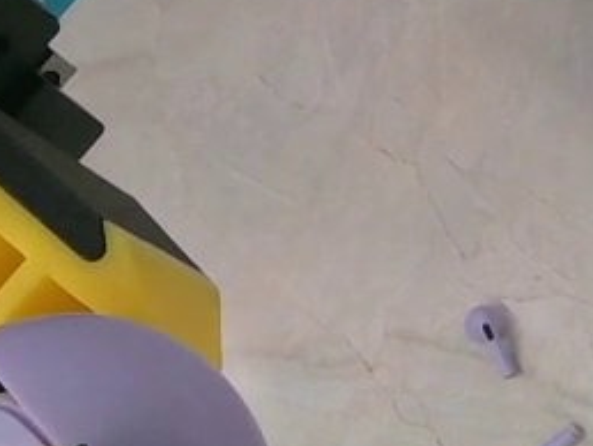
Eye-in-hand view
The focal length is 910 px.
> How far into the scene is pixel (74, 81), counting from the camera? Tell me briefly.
Pixel (74, 81) lies at roughly 65.7 cm from the camera.
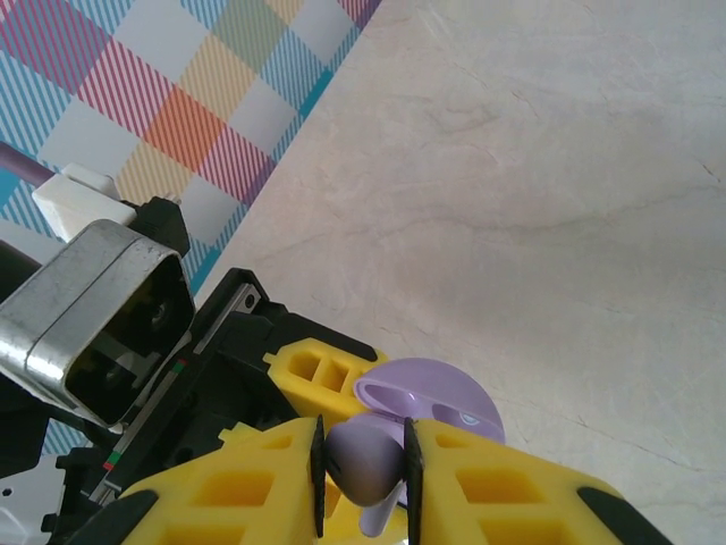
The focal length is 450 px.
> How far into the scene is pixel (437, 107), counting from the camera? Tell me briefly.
Pixel (437, 107) lies at roughly 50.2 cm from the camera.
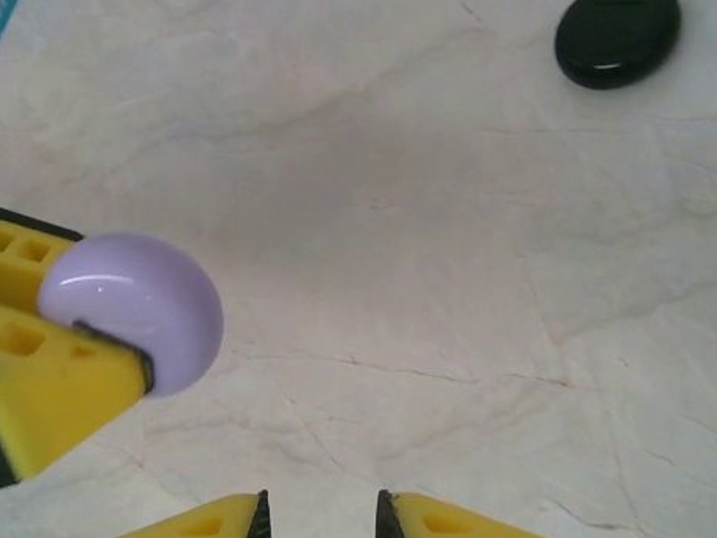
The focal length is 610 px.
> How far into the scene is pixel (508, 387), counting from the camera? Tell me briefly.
Pixel (508, 387) lies at roughly 25.8 cm from the camera.
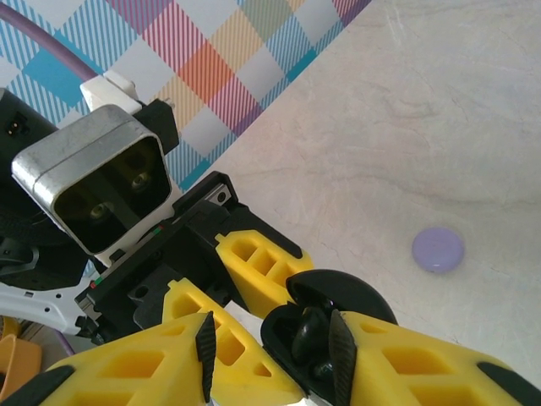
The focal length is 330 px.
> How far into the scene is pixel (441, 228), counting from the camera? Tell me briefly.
Pixel (441, 228) lies at roughly 35.4 cm from the camera.
